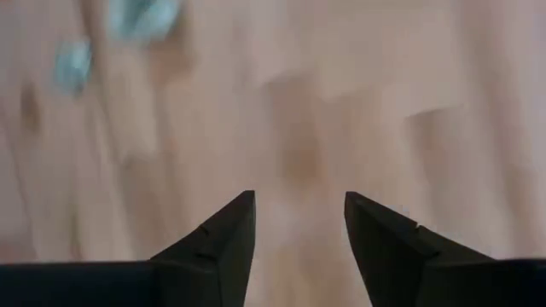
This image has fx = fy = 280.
Input: Checking: how far is the surface at x=463, y=242 from my camera right now? Use cm.
Output: About 17 centimetres
Input: Okay, how far behind the surface at x=294, y=39 does the surface at x=81, y=211 sit? Use cm.
Output: About 4 centimetres
Input: How far back from the lens is the surface at x=507, y=200? Use cm.
Output: About 17 centimetres
Input: What depth would a depth sensor at the camera report for the surface at x=418, y=174? Use cm.
Output: About 17 centimetres
